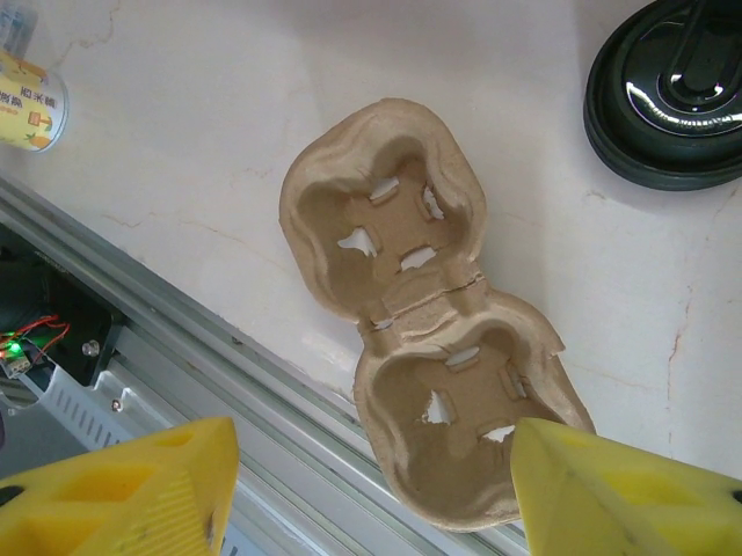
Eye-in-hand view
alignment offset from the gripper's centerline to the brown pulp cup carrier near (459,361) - 5 cm to the right / 9 cm down
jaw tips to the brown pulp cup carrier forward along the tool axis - 14 cm
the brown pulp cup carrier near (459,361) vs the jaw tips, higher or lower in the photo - higher
